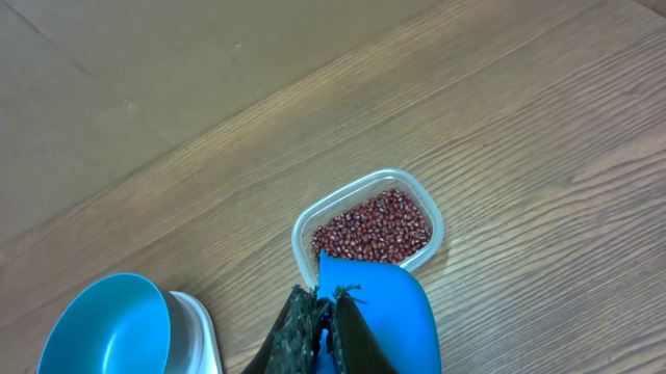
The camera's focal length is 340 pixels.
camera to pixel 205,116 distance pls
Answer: 59.0 centimeters
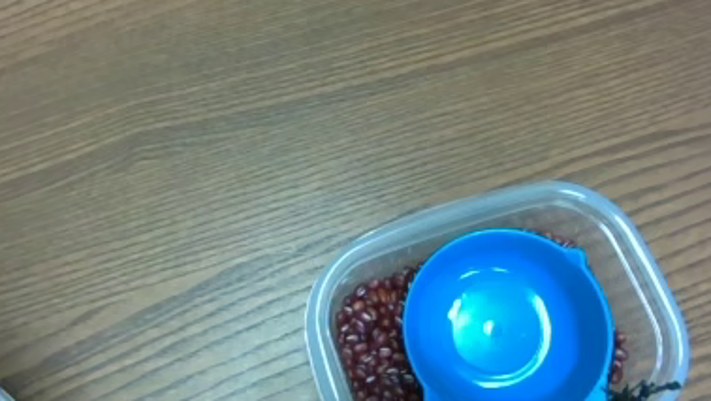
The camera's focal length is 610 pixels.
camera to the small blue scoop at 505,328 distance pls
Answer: 29.7 centimeters
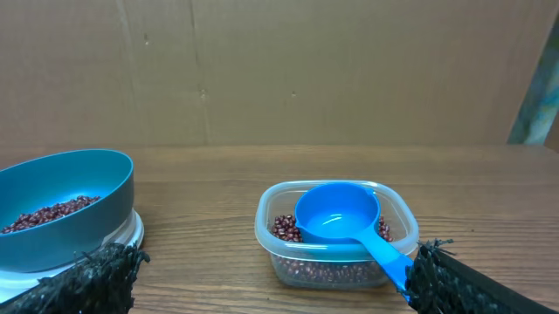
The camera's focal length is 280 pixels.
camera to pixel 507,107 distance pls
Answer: 58.1 centimeters
